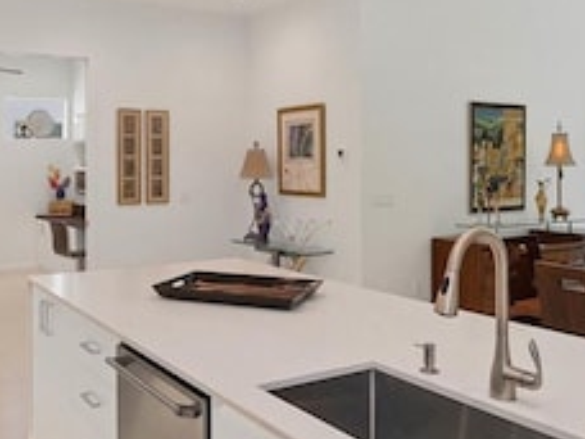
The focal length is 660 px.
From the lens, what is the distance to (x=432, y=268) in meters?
5.71

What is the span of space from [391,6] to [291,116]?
1.27 meters

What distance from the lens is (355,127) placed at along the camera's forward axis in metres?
5.24

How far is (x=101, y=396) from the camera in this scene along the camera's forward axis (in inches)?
82.5

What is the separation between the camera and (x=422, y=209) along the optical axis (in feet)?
18.6

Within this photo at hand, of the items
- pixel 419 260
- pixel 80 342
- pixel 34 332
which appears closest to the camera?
pixel 80 342

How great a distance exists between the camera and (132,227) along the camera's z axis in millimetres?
5965

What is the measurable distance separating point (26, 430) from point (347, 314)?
2.07 metres

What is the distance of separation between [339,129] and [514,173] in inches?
73.5

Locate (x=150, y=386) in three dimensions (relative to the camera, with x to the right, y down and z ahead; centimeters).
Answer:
(-37, 42, 168)

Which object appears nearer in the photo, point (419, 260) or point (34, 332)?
point (34, 332)

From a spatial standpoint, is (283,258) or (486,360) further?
(283,258)

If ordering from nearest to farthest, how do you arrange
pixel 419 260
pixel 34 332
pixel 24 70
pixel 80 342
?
pixel 80 342
pixel 34 332
pixel 419 260
pixel 24 70

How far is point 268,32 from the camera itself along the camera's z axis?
619cm

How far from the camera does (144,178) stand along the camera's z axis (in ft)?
19.7

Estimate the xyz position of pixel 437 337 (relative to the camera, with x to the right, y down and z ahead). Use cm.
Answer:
(40, 33, 198)

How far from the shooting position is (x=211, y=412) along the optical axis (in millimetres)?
1523

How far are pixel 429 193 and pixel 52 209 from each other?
4765 millimetres

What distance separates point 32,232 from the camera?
876 centimetres

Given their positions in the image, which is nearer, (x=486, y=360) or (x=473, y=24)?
(x=486, y=360)

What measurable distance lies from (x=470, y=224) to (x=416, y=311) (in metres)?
3.76

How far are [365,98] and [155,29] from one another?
7.10ft

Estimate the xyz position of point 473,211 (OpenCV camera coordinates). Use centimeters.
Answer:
(154, -10, 601)
